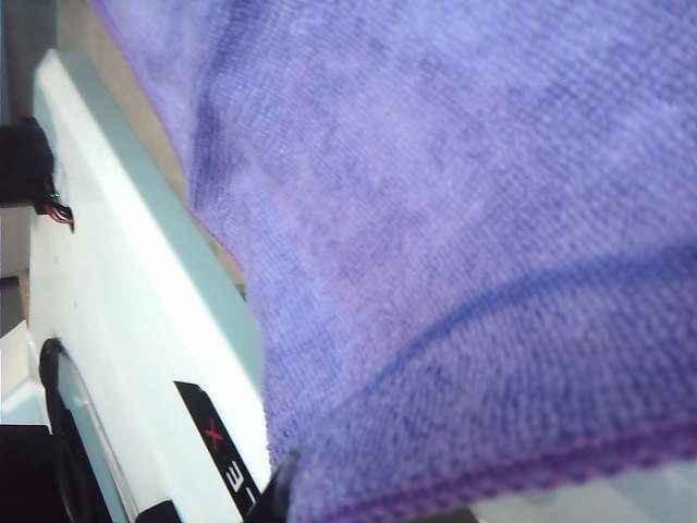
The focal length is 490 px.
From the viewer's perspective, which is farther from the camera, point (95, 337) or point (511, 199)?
point (95, 337)

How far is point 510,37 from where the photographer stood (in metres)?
0.09

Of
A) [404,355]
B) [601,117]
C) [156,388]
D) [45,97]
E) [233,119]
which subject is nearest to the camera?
[601,117]

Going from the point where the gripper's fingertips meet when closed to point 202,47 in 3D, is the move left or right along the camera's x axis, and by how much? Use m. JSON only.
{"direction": "left", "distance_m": 0.037}

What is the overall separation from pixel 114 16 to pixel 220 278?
0.12 m

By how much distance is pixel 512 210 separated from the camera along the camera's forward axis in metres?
0.09

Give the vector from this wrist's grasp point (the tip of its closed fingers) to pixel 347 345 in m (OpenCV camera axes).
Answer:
(0.007, -0.015, 0.035)

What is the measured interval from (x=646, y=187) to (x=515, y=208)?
2.2cm

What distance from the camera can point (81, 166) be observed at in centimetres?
30.9

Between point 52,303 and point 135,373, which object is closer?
point 135,373

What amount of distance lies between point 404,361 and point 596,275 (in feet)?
0.16

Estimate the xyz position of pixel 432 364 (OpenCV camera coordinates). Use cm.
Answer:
(1.7, 2.3, 10.9)

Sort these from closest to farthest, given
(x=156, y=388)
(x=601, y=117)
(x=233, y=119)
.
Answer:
(x=601, y=117) < (x=233, y=119) < (x=156, y=388)

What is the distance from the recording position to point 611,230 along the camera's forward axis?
8.3cm

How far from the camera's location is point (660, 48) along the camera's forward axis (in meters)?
0.07

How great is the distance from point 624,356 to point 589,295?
11 millimetres

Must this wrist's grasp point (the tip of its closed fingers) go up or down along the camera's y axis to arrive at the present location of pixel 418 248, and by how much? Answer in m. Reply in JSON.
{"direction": "up", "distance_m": 0.040}

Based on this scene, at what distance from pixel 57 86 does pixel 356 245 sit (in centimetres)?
29.5

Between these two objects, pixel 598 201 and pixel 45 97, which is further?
pixel 45 97

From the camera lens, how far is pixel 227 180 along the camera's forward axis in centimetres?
16.2

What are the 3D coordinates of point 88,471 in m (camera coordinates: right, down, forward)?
(-0.225, 0.179, 0.420)

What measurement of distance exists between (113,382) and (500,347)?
0.32 metres

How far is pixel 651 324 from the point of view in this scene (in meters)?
0.08

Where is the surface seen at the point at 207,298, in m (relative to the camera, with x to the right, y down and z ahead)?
(-0.068, 0.018, 0.229)

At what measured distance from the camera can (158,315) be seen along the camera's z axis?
0.850 ft

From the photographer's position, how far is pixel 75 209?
33.2cm

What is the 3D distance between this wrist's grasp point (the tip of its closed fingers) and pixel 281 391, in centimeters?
4.5
